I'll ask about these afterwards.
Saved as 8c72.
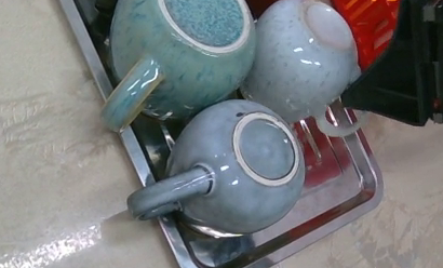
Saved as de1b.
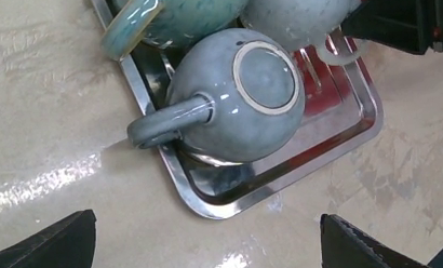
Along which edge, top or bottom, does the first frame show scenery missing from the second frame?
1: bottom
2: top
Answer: 2: top
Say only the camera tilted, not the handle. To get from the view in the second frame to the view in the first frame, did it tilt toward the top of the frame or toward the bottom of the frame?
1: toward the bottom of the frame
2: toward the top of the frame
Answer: 2: toward the top of the frame
